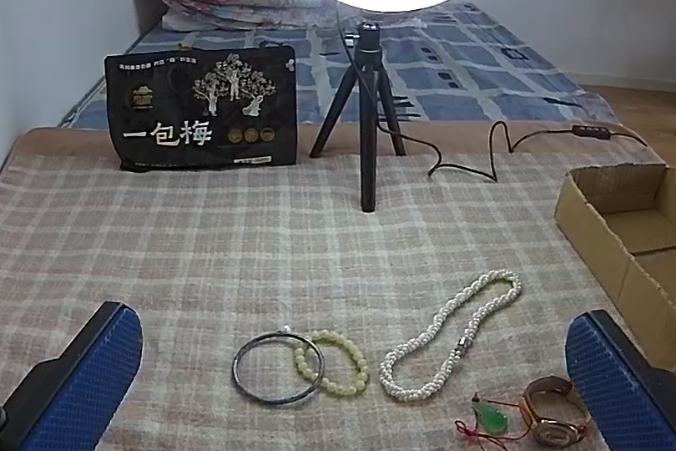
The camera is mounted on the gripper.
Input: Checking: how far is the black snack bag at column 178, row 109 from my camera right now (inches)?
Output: 23.6in
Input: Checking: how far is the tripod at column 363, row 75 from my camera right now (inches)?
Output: 22.5in
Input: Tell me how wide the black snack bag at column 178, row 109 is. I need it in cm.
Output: 14.4cm
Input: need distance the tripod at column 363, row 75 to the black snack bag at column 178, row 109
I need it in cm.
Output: 22.7cm
